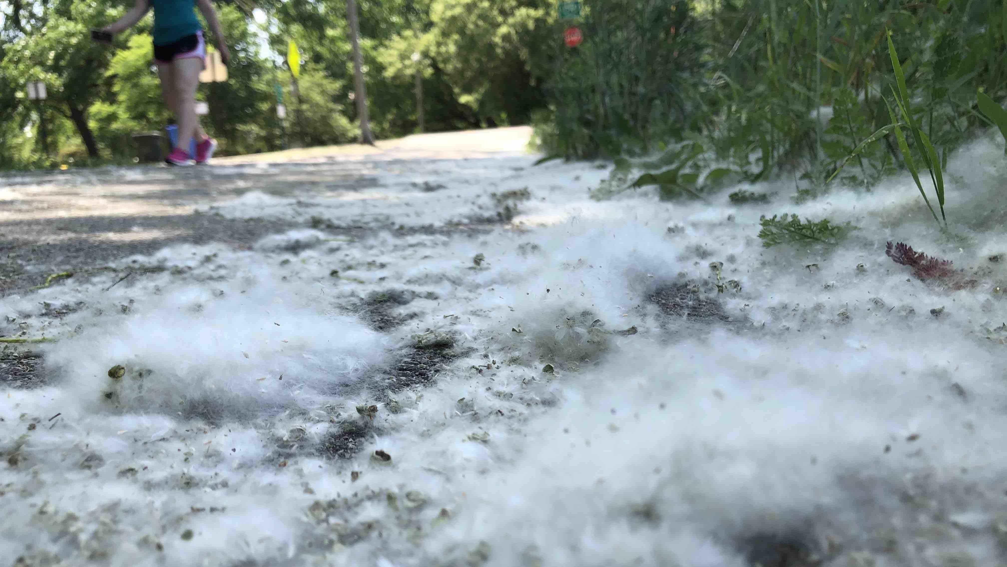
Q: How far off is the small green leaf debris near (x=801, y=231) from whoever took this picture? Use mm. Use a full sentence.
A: From where the picture was taken, the small green leaf debris near (x=801, y=231) is about 786 mm away.
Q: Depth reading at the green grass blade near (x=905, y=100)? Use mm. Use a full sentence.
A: The estimated depth of the green grass blade near (x=905, y=100) from the camera is 717 mm.
